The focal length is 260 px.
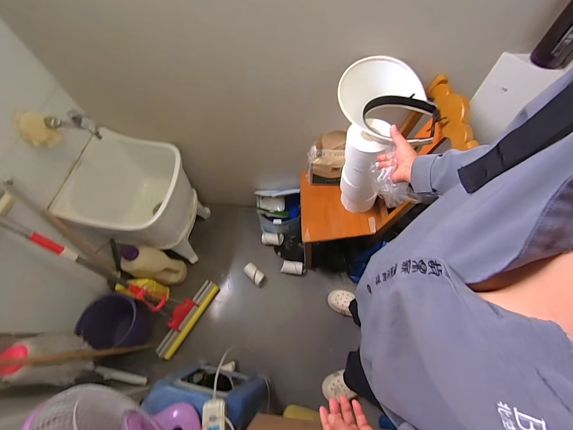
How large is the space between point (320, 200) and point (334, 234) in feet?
0.56

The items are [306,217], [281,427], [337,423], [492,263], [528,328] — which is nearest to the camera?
[528,328]

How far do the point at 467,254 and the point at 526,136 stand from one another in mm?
120

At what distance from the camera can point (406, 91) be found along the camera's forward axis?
740mm

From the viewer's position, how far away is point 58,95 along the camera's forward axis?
860 millimetres

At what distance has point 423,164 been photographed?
0.54 meters

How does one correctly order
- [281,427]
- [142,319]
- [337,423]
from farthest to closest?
[142,319] > [281,427] > [337,423]

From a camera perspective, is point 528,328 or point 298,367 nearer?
point 528,328

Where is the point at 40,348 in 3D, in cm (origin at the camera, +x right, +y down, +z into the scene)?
(-77.0, 41.6, 81.4)

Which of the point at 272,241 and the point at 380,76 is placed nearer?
the point at 380,76

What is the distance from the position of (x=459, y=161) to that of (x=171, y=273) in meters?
1.24

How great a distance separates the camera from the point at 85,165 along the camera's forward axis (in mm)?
1011

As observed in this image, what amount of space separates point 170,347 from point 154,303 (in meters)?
0.27

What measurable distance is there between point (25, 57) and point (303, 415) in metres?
1.51

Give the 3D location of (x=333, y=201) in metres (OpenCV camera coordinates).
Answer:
(0.206, -0.059, 1.135)

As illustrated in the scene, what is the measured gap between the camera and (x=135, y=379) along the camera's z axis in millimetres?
1116

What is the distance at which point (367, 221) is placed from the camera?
108.1cm

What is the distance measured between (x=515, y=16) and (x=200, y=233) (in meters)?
1.50

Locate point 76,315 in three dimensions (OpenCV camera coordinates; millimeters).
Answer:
(-819, 391, 1014)

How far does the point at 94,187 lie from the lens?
1.04m

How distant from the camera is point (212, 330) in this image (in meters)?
1.27

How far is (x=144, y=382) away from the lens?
1116mm

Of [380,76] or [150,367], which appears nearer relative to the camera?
[380,76]
